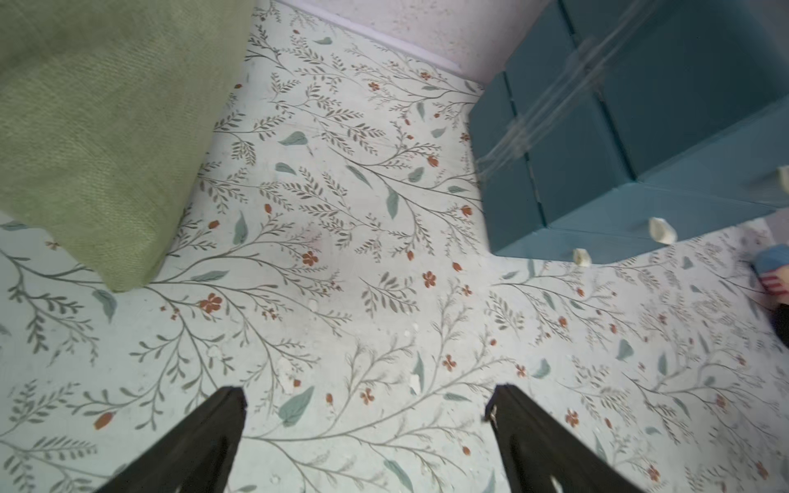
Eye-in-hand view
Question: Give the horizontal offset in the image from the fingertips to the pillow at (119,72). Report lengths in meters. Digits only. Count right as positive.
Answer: -0.136

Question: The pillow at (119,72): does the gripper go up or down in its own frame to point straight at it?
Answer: up

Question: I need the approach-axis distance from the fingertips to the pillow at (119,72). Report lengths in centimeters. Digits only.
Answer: 10.8

